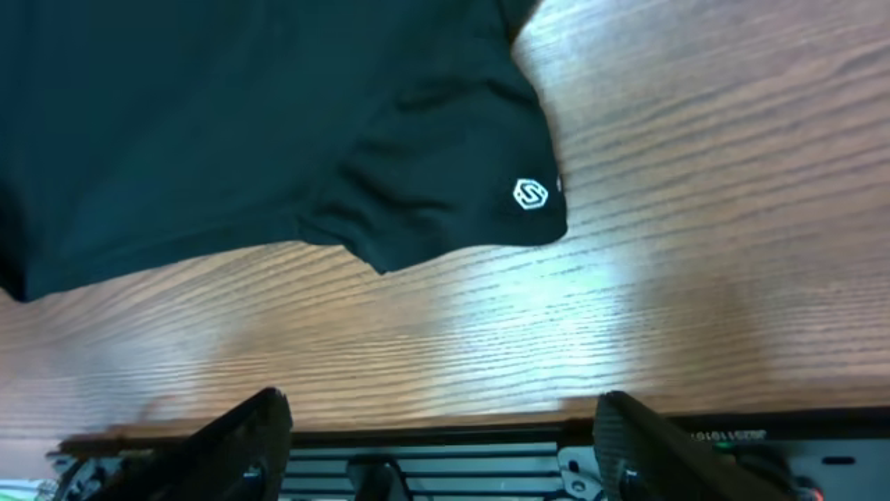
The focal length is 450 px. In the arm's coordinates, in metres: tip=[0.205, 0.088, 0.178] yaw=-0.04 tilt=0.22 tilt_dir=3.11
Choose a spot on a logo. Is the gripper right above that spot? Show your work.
Logo: pixel (530, 194)
Going straight down, the gripper lands at: (511, 185)
Offset right in the picture ≈ 0.010 m
Offset up in the picture ≈ -0.005 m
Picture right, in the arm's axes = (cos(yaw), sin(yaw)) = (cos(-0.04), sin(-0.04)) = (0.999, -0.040)
Picture up, in the arm's axes = (-sin(yaw), cos(yaw)) = (0.040, 0.999)
Move = offset right × picture right + offset up × picture up = 0.010 × (0.999, -0.040) + (-0.005) × (0.040, 0.999) = (0.010, -0.005) m
New position = tip + move = (0.205, 0.088) + (0.010, -0.005) = (0.215, 0.083) m
Length of the move = √(0.010² + (-0.005)²) = 0.011 m
Lined up (within 0.02 m)? 0.011 < 0.02, so yes
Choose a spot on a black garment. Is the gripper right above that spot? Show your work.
Black garment: pixel (224, 124)
Going straight down, the gripper lands at: (511, 185)
Offset right in the picture ≈ -0.188 m
Offset up in the picture ≈ 0.022 m
Picture right, in the arm's axes = (cos(yaw), sin(yaw)) = (cos(-0.04), sin(-0.04)) = (0.999, -0.040)
Picture up, in the arm's axes = (-sin(yaw), cos(yaw)) = (0.040, 0.999)
Move = offset right × picture right + offset up × picture up = -0.188 × (0.999, -0.040) + 0.022 × (0.040, 0.999) = (-0.187, 0.029) m
New position = tip + move = (0.205, 0.088) + (-0.187, 0.029) = (0.018, 0.117) m
Length of the move = √((-0.187)² + 0.029²) = 0.189 m
Lined up (within 0.02 m)? 0.189 ≥ 0.02, so no
